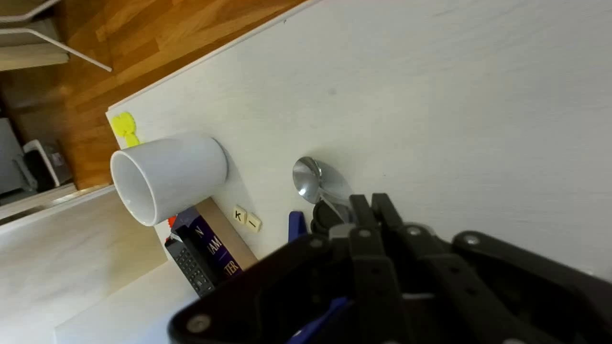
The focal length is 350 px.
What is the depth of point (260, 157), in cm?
36.7
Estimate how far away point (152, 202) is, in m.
0.37
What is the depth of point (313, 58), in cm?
28.1
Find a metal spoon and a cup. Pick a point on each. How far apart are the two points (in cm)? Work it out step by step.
Metal spoon: at (307, 168), depth: about 32.0 cm
Cup: at (169, 171), depth: about 33.5 cm
Gap across the image: about 13.2 cm
Depth gap = 33.5 - 32.0 = 1.5 cm
Distance = sqrt(gap across the image^2 + depth gap^2) = sqrt(13.2^2 + 1.5^2) = 13.3 cm
